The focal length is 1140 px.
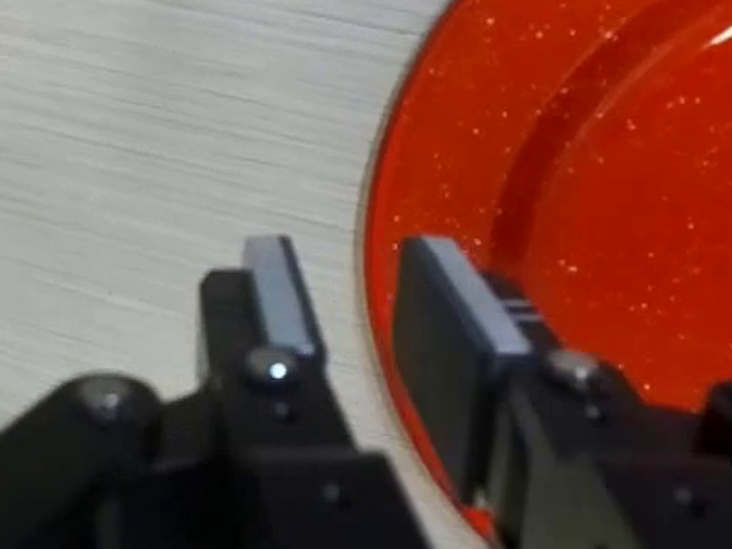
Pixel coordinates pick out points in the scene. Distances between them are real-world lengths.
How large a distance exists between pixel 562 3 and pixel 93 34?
132 millimetres

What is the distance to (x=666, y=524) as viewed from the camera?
10.4cm

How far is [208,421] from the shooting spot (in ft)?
0.42

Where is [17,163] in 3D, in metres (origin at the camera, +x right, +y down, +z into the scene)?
(-0.109, -0.035, 0.345)

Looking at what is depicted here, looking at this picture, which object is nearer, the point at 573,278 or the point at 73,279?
the point at 573,278

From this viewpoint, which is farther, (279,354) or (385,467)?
(279,354)

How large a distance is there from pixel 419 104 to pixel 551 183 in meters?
0.04

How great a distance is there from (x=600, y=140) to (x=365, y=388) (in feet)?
0.35

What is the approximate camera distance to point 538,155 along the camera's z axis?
30.1 centimetres

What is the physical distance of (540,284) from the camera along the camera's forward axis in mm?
311

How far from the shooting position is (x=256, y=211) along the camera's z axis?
13.40 inches

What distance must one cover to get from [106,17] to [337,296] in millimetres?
108

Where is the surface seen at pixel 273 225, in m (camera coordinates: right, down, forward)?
(-0.028, -0.015, 0.341)

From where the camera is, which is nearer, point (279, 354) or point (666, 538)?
point (666, 538)

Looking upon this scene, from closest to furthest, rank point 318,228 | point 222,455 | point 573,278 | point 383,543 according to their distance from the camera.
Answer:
point 383,543 → point 222,455 → point 573,278 → point 318,228

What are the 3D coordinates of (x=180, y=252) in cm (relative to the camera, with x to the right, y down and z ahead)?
(-5.7, -0.7, 34.8)

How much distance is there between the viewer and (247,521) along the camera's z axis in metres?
0.11

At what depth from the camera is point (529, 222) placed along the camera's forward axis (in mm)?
307

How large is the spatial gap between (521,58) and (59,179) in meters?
0.14

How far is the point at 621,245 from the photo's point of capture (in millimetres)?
305

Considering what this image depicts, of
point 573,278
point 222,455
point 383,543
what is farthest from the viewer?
point 573,278

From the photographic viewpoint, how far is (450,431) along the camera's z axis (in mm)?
153
